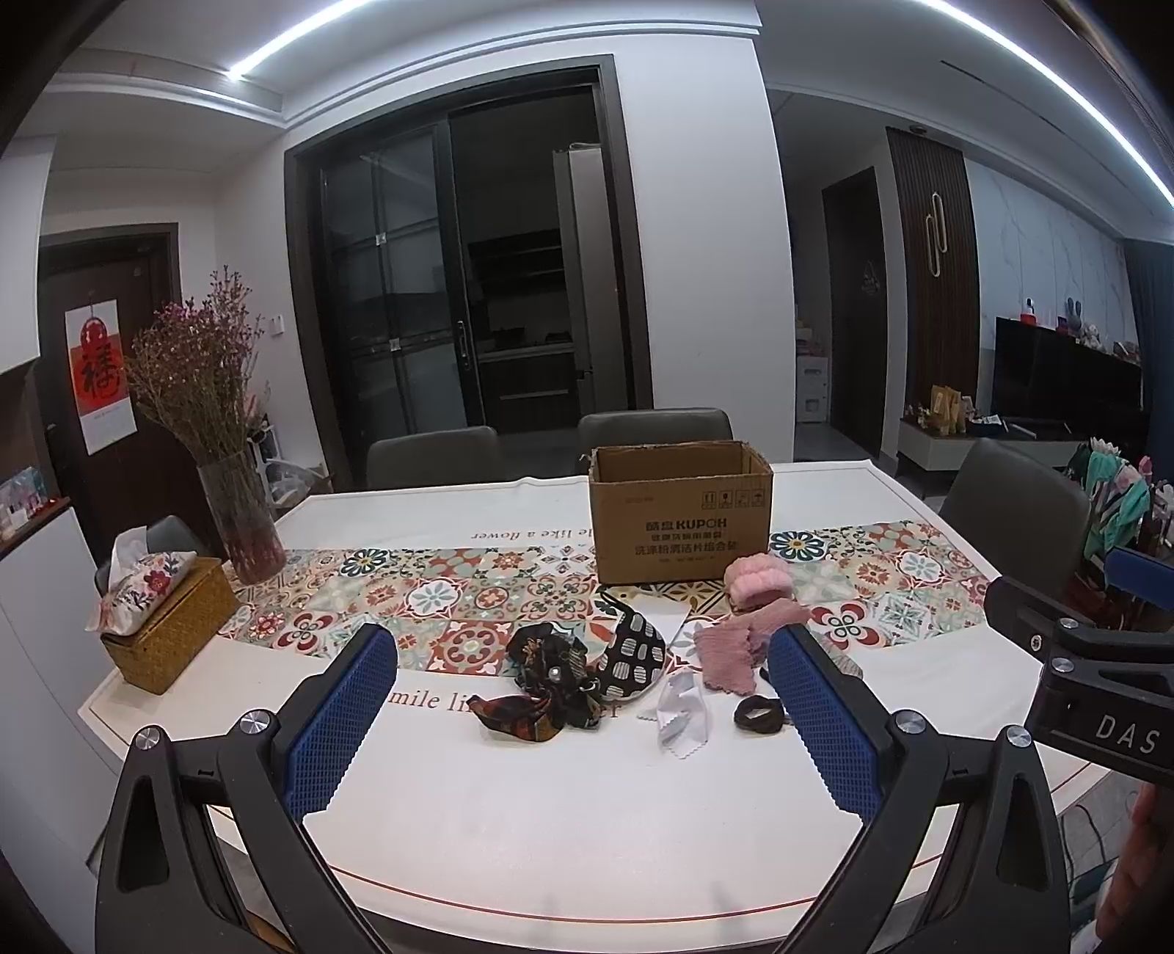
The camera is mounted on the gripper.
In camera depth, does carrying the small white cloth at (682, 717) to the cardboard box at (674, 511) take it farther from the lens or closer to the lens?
farther
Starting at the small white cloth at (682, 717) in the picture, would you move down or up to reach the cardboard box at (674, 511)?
up
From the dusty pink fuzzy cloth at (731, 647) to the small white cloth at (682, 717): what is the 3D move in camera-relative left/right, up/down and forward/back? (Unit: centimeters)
left 6.6 cm / down 4.4 cm / back 6.6 cm
